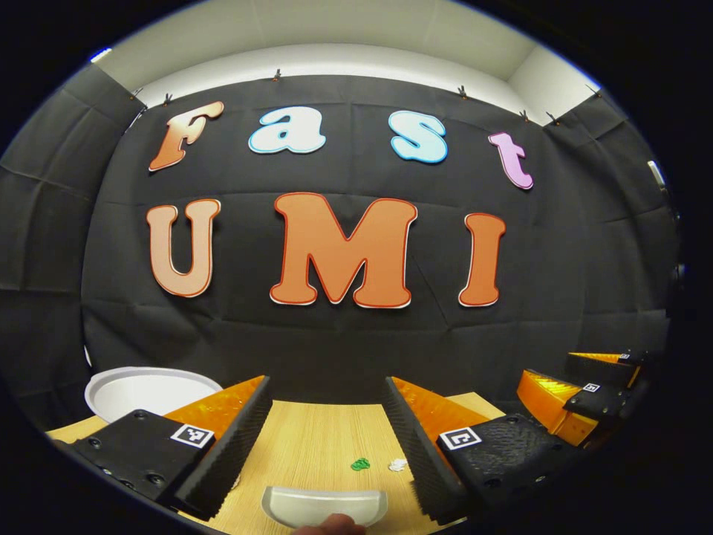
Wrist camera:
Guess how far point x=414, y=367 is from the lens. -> 61.5 cm
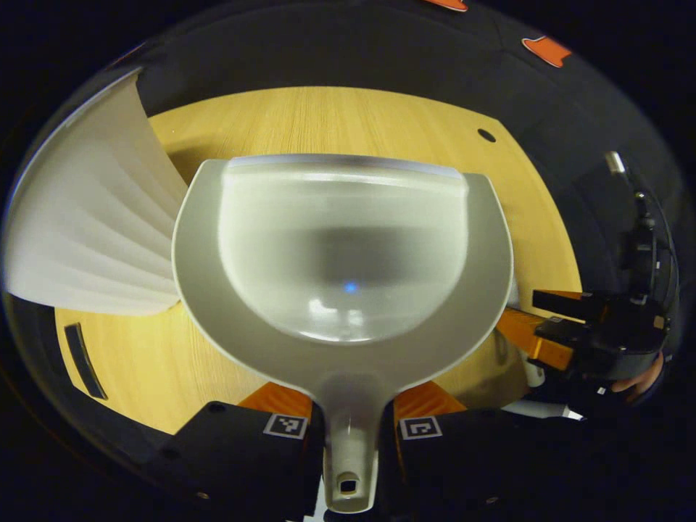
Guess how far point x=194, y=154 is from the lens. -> 29.7 cm
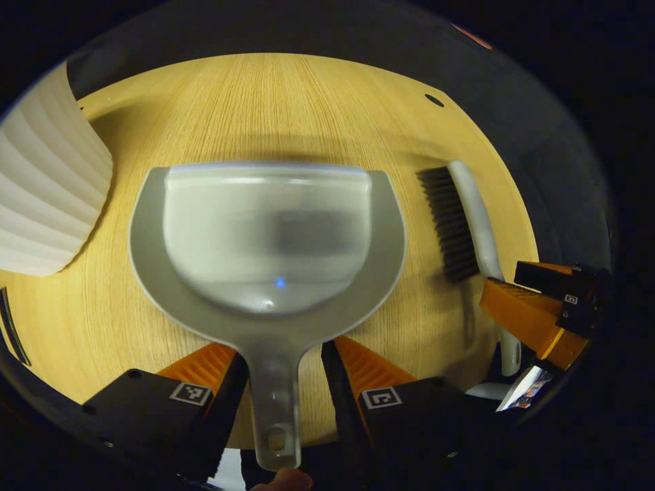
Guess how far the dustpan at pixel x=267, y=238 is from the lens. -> 15.5 cm
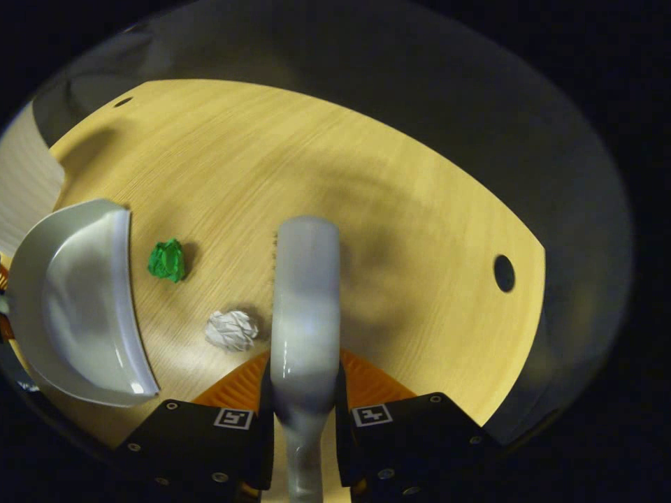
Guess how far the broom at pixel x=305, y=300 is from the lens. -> 10.6 cm
